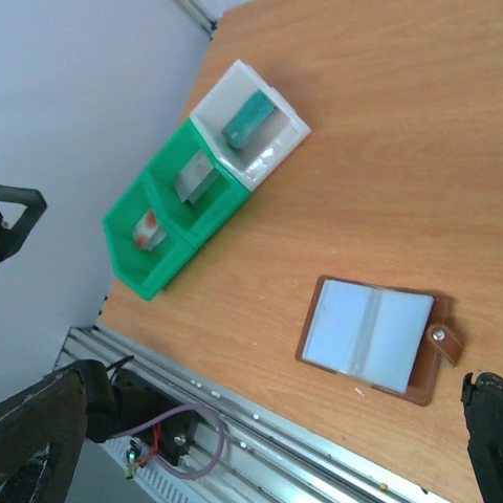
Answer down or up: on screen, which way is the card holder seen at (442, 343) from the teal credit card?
Down

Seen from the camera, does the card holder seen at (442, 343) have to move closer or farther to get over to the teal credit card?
Farther

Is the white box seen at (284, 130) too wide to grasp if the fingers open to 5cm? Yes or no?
Yes

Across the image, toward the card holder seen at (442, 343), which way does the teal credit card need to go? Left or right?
Right

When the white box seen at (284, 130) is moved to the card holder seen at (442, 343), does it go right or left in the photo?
Right

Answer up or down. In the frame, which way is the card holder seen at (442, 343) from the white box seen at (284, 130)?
Down

